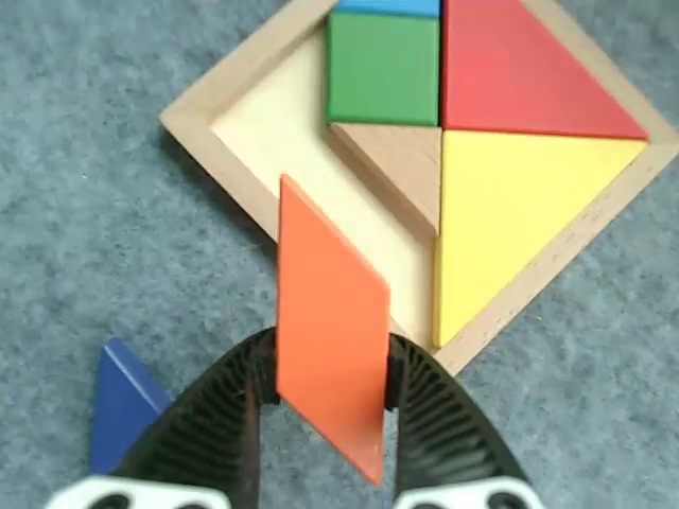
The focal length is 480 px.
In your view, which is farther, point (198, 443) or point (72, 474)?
point (72, 474)

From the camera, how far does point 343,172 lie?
15.4 centimetres

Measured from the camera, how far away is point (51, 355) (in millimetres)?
145

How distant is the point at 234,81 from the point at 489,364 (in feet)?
0.396

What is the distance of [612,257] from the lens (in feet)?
0.536

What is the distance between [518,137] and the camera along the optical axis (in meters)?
0.153

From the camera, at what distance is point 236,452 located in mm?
83

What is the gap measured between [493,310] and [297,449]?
7.5cm

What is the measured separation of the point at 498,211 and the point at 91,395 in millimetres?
137

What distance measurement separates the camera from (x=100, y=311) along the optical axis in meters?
0.147

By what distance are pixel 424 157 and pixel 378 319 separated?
63mm

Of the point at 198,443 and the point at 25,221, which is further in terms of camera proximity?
the point at 25,221

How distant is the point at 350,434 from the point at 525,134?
0.106 metres

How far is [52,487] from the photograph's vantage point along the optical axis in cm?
14.4

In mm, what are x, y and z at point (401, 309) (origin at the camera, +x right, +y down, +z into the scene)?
(16, 17, 153)

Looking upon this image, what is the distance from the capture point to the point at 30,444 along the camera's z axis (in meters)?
0.144

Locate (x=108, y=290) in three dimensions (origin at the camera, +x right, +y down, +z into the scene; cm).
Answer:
(-7.5, 1.1, 14.8)

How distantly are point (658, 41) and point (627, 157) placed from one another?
0.162 ft

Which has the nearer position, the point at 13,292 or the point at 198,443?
the point at 198,443

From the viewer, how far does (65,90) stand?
0.150 meters

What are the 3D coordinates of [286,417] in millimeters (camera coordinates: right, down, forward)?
(-20, 51, 150)
